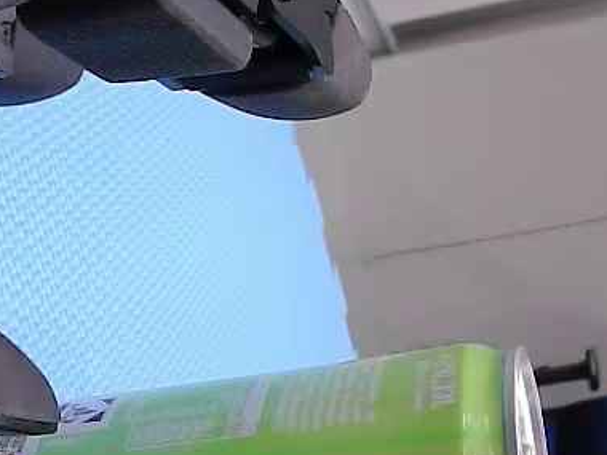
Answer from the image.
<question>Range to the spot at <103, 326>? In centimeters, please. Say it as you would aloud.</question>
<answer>Thirty-five centimetres.</answer>
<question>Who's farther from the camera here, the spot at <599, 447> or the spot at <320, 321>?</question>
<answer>The spot at <599, 447>.</answer>
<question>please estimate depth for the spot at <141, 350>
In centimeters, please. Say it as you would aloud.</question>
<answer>Thirty-eight centimetres.</answer>
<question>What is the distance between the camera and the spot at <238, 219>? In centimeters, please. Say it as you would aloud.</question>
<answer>Fifty-one centimetres.</answer>
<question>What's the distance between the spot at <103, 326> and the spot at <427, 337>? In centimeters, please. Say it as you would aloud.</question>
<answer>Two hundred twenty-five centimetres.</answer>
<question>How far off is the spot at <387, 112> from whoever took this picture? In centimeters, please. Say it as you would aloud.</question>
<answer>Two hundred forty-seven centimetres.</answer>
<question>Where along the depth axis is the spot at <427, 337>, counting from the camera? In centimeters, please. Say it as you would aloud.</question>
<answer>Two hundred fifty-six centimetres.</answer>
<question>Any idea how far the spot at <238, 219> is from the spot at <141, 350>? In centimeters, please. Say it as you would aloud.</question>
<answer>Fourteen centimetres.</answer>
